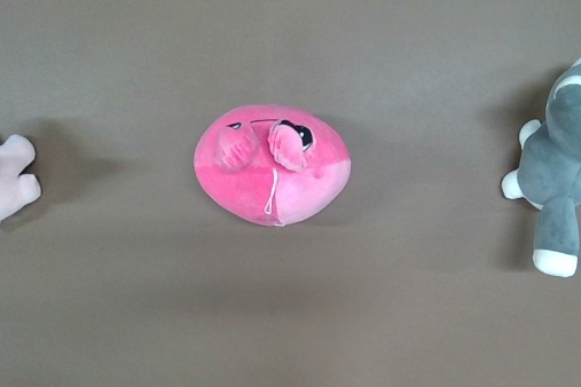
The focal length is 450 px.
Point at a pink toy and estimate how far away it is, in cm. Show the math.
Pixel: (272, 163)
Edge pixels: (206, 131), (335, 195)
Span in pixels = √((335 - 206)² + (195 - 131)²) = 144 px
Physical span ≈ 16.6 cm
Distance from the camera = focal length · physical span / span in pixels = 450 · 16.6 / 144 = 51.9 cm
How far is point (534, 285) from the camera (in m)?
0.66
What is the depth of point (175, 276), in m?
0.66
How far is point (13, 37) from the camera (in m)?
0.59
